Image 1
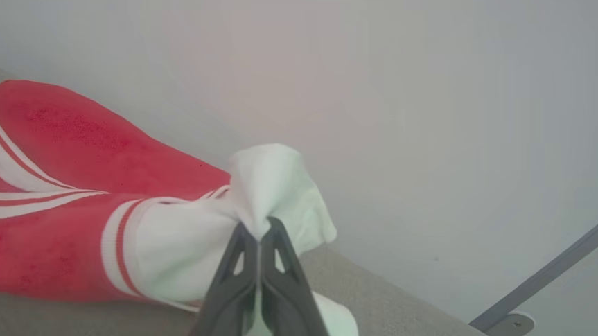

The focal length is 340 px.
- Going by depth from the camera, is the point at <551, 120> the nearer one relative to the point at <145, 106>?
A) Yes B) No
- A
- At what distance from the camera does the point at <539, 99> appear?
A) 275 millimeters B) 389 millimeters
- B
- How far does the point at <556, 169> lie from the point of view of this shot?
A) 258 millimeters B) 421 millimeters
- B
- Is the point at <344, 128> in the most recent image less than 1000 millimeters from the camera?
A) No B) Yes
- B
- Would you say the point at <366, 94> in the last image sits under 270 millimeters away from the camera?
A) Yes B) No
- B
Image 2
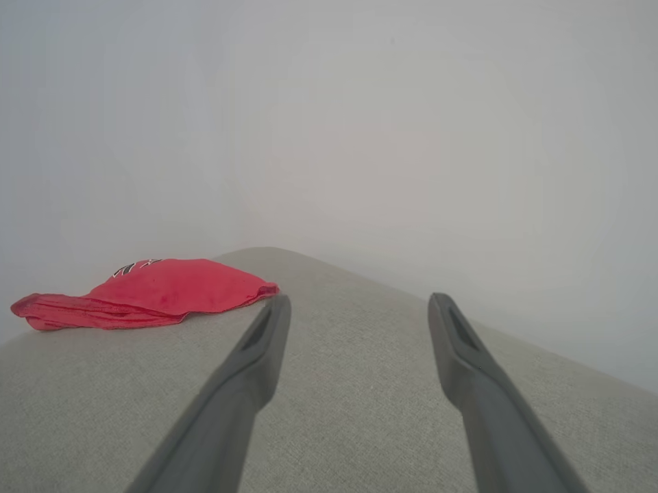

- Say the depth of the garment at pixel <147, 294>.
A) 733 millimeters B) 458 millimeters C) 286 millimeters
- B
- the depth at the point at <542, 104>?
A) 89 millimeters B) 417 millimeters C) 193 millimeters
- B
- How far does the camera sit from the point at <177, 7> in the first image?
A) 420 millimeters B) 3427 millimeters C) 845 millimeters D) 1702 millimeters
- A
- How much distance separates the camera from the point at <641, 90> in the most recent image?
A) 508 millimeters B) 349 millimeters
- B
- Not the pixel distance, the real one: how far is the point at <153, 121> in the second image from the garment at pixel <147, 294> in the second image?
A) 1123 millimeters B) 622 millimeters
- B
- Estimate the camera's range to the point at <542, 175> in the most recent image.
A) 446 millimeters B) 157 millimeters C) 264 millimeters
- A
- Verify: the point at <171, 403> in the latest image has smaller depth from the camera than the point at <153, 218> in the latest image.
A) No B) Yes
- B
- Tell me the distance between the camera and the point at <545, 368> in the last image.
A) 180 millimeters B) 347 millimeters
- B
